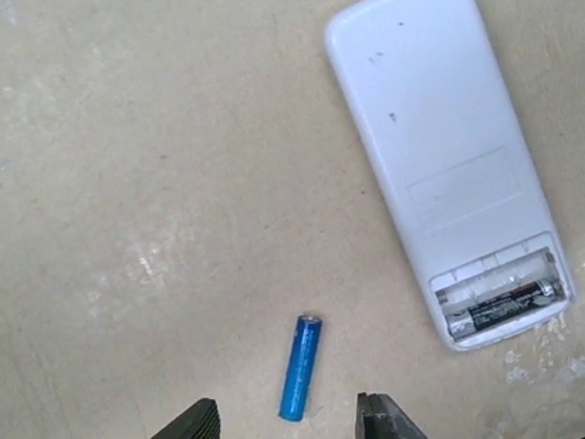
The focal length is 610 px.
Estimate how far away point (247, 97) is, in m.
0.23
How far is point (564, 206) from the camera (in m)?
0.24
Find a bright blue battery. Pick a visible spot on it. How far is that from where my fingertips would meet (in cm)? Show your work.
Where the fingertips would meet: at (294, 404), depth ≈ 14.8 cm
Bright blue battery: at (307, 333), depth ≈ 23.9 cm
Ahead = object depth - fingertip depth = 23.9 - 14.8 = 9.1 cm
Right of the fingertips ≈ 0.0 cm
Down from the fingertips ≈ -1.3 cm
Distance = √(ahead² + right² + down²) = √(9.1² + 0.0² + (-1.3)²) = 9.2 cm
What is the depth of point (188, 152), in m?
0.24
